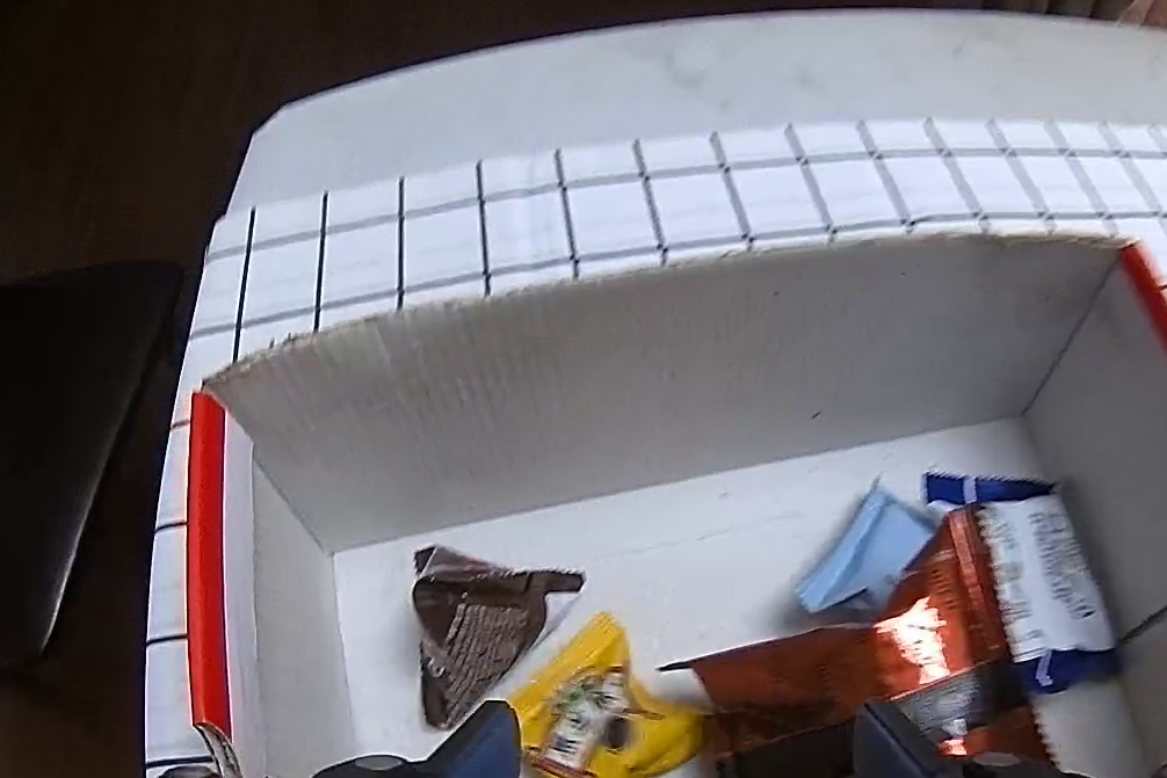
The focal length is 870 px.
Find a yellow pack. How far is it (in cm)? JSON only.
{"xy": [596, 735], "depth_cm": 25.2}
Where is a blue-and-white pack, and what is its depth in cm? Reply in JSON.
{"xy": [1060, 637], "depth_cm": 26.8}
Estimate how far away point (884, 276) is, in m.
0.239
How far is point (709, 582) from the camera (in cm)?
29.8
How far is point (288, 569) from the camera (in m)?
0.245
